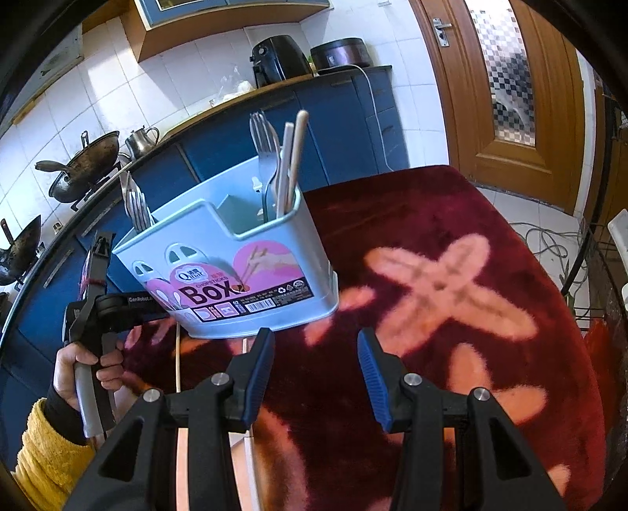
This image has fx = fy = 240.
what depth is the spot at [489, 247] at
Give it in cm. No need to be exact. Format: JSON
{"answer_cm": 20}
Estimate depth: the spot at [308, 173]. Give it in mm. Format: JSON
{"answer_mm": 877}
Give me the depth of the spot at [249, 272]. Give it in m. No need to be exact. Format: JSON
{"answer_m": 0.18}
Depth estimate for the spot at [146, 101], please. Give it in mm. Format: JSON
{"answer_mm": 680}
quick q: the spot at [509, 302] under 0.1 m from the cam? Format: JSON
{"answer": false}
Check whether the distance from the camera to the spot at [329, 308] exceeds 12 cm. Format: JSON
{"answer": true}
